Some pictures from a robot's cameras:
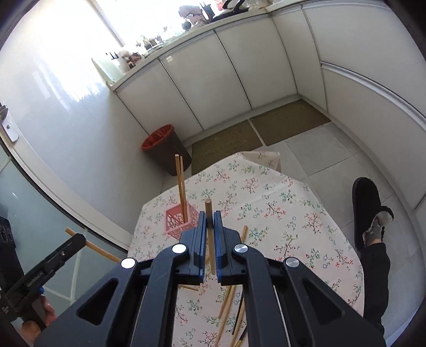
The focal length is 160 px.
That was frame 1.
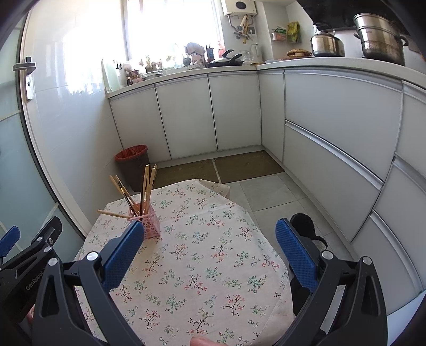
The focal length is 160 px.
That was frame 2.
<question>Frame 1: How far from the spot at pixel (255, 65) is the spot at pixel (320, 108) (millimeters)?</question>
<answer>515 mm.</answer>
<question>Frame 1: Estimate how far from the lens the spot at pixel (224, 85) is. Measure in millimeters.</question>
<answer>972 mm.</answer>
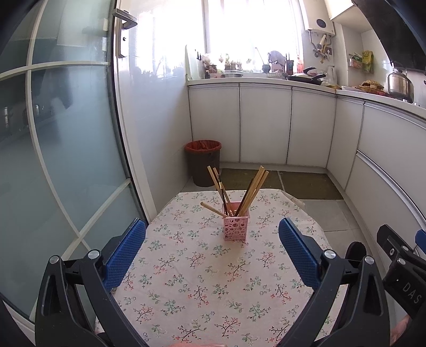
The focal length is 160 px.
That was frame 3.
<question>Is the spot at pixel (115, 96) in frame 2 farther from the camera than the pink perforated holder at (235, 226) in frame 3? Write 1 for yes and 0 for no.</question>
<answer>1</answer>
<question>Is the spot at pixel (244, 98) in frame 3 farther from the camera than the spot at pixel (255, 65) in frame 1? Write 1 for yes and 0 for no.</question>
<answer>1</answer>
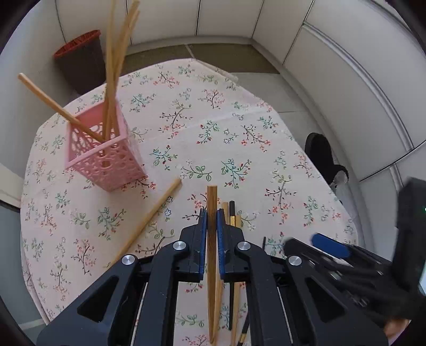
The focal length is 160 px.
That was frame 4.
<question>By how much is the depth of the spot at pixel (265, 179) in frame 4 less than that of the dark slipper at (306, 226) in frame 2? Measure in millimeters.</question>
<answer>331 mm.</answer>
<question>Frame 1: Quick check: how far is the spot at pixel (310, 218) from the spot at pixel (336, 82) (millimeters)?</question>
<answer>675 mm.</answer>
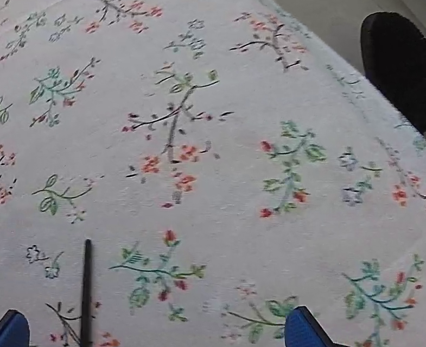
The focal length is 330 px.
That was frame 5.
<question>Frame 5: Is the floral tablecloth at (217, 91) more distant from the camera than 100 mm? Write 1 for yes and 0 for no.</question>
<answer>1</answer>
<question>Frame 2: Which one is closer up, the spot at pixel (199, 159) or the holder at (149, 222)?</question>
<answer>The holder at (149, 222).</answer>
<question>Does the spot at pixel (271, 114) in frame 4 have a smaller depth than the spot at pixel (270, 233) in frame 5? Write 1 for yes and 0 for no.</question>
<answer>0</answer>
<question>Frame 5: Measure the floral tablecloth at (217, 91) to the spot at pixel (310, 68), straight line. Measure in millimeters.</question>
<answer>58 mm.</answer>
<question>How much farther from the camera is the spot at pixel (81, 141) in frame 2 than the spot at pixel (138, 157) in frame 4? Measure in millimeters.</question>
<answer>489 mm.</answer>
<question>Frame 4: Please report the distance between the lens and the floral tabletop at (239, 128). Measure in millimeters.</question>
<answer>275 mm.</answer>
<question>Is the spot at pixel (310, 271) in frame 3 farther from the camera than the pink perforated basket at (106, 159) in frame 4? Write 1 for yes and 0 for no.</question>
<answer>0</answer>
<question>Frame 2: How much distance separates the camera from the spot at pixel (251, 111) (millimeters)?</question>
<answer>1223 mm.</answer>
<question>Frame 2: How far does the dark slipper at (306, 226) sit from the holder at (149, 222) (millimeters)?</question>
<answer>597 mm.</answer>
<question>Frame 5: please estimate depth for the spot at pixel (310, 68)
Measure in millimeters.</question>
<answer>187 mm.</answer>
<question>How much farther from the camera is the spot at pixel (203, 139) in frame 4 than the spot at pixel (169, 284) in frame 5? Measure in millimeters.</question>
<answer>110 mm.</answer>
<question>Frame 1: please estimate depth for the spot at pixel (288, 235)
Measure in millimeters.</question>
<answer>320 mm.</answer>
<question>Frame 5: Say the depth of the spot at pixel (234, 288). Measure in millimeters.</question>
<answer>144 mm.</answer>
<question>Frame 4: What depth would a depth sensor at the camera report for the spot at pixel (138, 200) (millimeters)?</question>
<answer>208 mm.</answer>
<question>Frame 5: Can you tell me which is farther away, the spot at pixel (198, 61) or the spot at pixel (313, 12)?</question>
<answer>The spot at pixel (313, 12).</answer>
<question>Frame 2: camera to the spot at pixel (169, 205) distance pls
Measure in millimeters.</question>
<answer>599 mm.</answer>
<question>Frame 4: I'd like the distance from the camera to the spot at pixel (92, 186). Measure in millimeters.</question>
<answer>202 mm.</answer>
